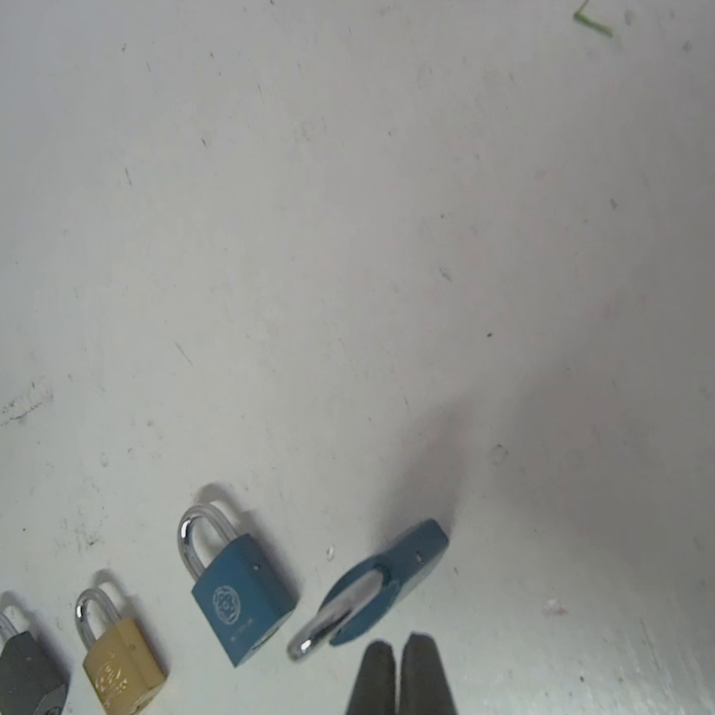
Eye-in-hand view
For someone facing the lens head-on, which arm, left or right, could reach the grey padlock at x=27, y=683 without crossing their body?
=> Right
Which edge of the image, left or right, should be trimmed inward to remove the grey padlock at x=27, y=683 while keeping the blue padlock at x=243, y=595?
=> Left
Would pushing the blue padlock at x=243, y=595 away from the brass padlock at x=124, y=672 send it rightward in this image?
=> Yes
